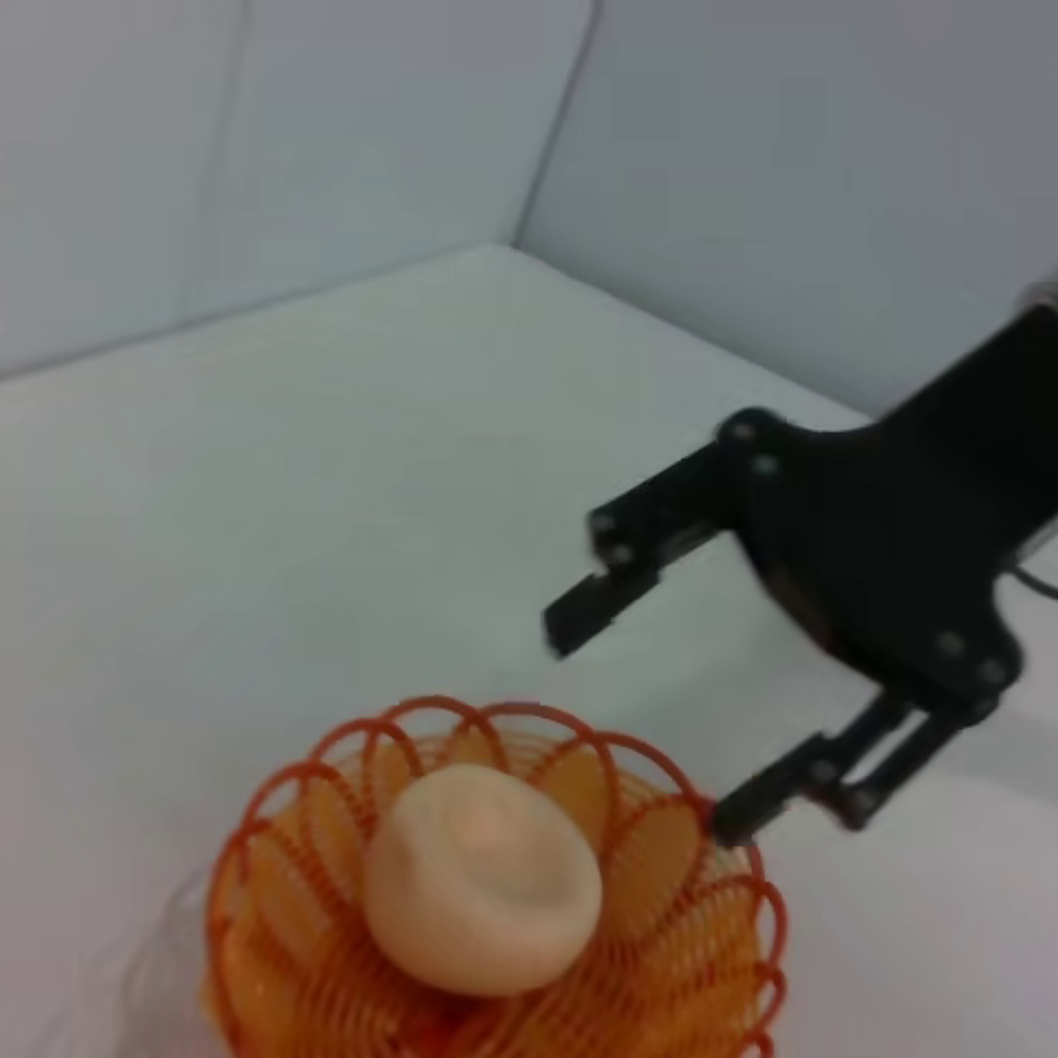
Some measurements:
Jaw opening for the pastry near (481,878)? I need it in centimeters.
5.9 cm.
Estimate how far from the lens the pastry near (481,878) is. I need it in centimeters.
33.3 cm.
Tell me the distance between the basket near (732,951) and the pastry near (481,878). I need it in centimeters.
7.7 cm.
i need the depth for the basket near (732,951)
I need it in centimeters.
35.9 cm.
